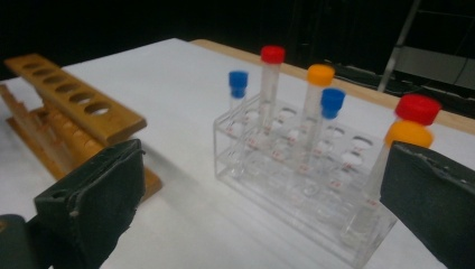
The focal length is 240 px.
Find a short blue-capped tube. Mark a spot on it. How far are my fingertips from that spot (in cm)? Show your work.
Where the fingertips would meet: at (256, 148), depth ~ 11.2 cm
Short blue-capped tube: at (238, 75), depth ~ 19.6 cm
Ahead = object depth - fingertip depth = 19.6 - 11.2 = 8.4 cm
Right of the fingertips ~ -0.8 cm
Down from the fingertips ~ -5.3 cm
Total distance = sqrt(ahead**2 + right**2 + down**2) = sqrt(8.4**2 + (-0.8)**2 + (-5.3)**2) = 10.0 cm
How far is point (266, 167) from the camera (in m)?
0.23
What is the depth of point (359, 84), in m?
1.90
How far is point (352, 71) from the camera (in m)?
2.10
